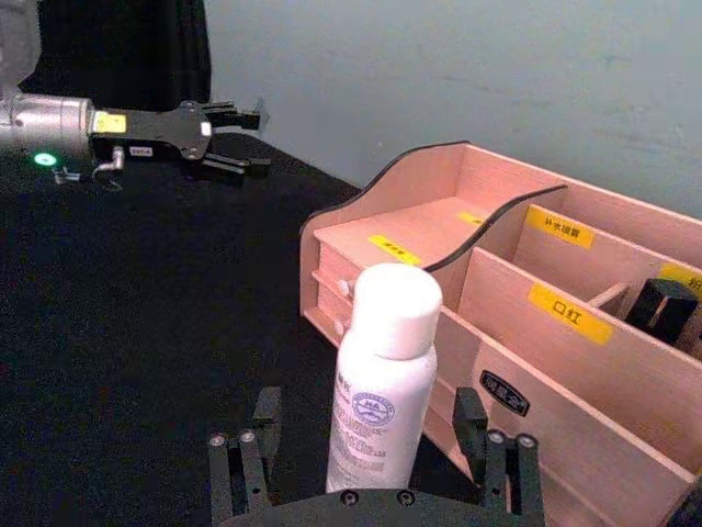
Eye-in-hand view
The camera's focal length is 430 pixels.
Where along the depth axis is the storage box at [527, 296], counting from the camera? No need to be exact.
Somewhere near 27 centimetres.

Which object lies further away from the lens, pixel [268, 270] or the bottle at [384, 373]?
Pixel [268, 270] is further.

Is it more than 9 centimetres from the camera to pixel [351, 410]?
Yes

Tell me the distance from the viewpoint to pixel [197, 284]. No need to be exact.
It's 42 centimetres away.

Quick one: pixel [205, 187] or pixel [631, 112], which is farther out from the camera?
Looks like pixel [205, 187].

Which is nearest the camera out of pixel [275, 143] and pixel [36, 286]?
Pixel [36, 286], by the look of it.

how far between the bottle at [384, 373] and the storage box at [527, 296]
No need to be exact.
Around 14 centimetres, point to point.

